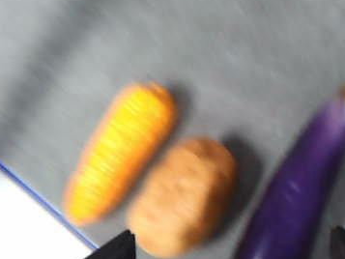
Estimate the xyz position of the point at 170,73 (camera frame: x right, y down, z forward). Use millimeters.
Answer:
(-2, -51, 401)

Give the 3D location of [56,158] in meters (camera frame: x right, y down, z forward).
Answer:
(-0.115, 0.029, 0.460)

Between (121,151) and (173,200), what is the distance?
85mm

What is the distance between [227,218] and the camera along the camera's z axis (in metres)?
0.33

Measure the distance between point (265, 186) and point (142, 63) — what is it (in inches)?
7.02

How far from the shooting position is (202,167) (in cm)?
30.1

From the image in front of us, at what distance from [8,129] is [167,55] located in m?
0.22

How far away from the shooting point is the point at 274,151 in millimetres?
322

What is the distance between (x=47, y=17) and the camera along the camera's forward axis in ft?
1.75

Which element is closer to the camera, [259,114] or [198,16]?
[259,114]

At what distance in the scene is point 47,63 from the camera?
1.674ft

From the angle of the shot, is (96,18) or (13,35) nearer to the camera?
(96,18)

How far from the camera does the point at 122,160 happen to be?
0.37 m

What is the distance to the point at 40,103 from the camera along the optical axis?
19.59 inches

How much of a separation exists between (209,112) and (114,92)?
0.376 ft

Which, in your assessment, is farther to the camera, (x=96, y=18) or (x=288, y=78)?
(x=96, y=18)

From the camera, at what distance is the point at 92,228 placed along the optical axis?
16.02 inches
